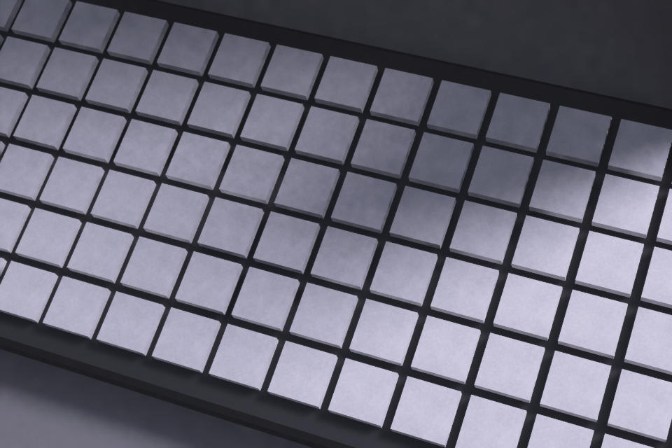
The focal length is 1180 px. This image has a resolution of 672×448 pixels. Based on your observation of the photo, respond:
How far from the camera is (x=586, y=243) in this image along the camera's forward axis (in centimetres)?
34.4

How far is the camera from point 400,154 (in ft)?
1.200

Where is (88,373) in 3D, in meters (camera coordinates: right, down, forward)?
(-0.076, 0.046, 0.364)

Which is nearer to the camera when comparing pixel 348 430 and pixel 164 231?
pixel 348 430

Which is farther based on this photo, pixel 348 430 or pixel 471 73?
pixel 471 73

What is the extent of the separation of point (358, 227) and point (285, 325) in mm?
38

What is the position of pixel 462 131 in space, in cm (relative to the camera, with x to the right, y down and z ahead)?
(3.9, -2.9, 36.5)

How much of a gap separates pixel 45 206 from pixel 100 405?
0.222 feet

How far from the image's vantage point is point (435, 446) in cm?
33.2

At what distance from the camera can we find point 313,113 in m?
0.377

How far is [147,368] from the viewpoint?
35.6 cm

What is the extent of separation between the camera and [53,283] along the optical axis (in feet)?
1.218

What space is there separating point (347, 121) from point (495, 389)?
98 mm

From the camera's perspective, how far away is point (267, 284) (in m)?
0.357

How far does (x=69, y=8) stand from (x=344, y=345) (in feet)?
0.526

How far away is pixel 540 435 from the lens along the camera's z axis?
32.5 cm

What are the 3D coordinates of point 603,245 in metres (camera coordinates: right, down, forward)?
(0.078, 0.006, 0.343)

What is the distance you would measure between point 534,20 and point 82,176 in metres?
0.159

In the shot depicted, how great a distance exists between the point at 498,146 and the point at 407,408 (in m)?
0.087

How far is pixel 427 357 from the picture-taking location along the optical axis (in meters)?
0.339
